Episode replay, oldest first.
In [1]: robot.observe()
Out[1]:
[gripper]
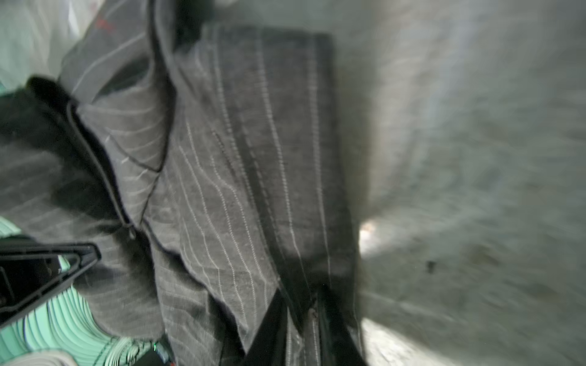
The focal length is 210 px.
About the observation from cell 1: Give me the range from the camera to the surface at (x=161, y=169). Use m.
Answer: 0.117 meters
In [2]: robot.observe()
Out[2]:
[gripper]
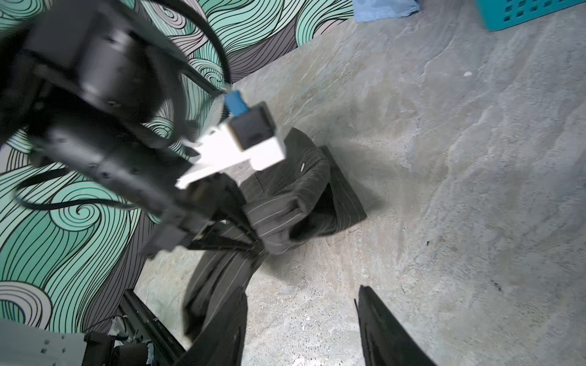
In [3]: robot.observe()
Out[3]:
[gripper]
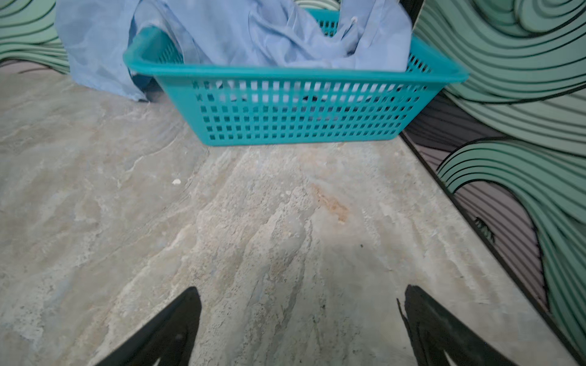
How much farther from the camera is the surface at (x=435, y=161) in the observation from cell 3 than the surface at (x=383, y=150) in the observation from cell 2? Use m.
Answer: 0.058 meters
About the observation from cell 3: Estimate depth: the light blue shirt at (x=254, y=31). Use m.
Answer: 0.301 meters
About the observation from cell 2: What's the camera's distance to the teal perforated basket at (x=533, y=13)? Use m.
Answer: 0.236 meters
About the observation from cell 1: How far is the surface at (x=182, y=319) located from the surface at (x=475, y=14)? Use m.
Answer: 0.216 meters
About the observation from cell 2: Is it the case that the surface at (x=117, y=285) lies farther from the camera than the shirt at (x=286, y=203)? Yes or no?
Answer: Yes
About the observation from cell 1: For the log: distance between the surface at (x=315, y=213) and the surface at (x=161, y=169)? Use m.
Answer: 0.095 meters
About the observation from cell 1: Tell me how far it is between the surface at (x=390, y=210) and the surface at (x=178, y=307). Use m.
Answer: 0.175 meters
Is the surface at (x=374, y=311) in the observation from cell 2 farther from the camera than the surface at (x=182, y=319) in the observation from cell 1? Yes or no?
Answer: No
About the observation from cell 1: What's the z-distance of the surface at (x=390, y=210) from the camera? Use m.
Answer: 0.066 meters
